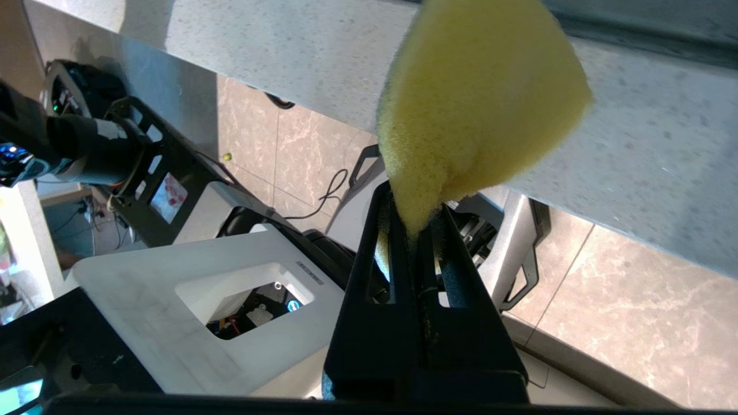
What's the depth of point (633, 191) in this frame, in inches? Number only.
9.0
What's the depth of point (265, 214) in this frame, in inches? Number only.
19.6
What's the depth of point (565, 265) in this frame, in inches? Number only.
46.1
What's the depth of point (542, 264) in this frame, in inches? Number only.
47.6
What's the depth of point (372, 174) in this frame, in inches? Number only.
45.0
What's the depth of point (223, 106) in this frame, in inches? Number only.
71.3
